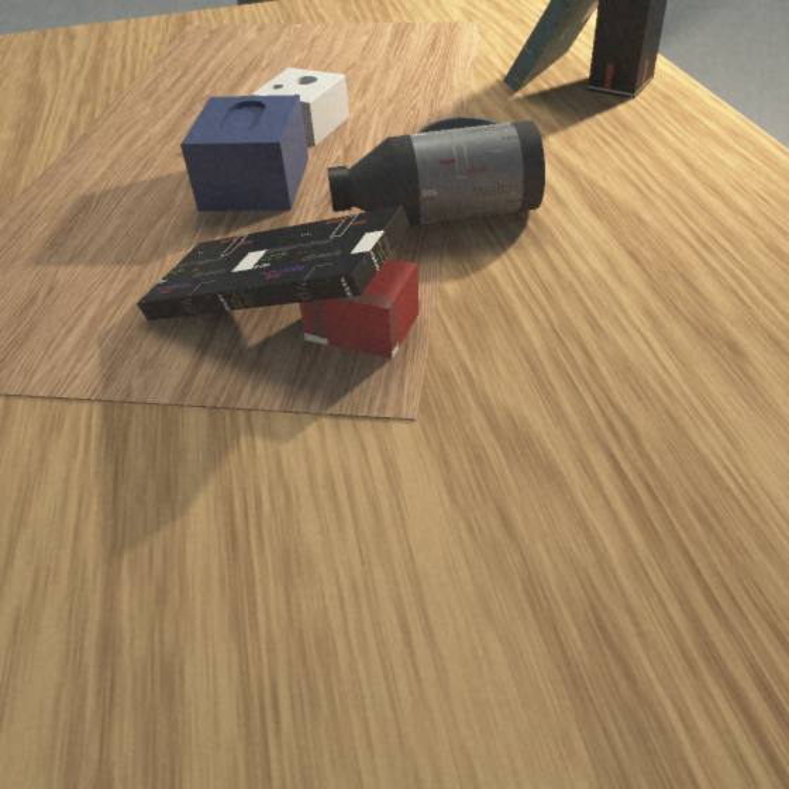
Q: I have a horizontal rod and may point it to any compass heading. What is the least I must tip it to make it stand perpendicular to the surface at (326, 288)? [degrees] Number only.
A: 0
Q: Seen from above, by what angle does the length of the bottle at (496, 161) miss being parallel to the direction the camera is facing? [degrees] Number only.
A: 85
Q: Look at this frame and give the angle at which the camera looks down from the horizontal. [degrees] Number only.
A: 43
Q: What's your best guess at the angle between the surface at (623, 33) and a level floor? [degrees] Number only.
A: 90
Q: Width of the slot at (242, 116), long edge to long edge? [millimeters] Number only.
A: 29
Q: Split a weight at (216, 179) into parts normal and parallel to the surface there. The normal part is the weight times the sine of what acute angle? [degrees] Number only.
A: 0
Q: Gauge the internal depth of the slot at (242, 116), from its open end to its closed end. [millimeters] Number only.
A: 5
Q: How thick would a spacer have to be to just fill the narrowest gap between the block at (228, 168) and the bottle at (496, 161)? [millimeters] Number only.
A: 35
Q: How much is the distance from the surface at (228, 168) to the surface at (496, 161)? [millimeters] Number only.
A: 193
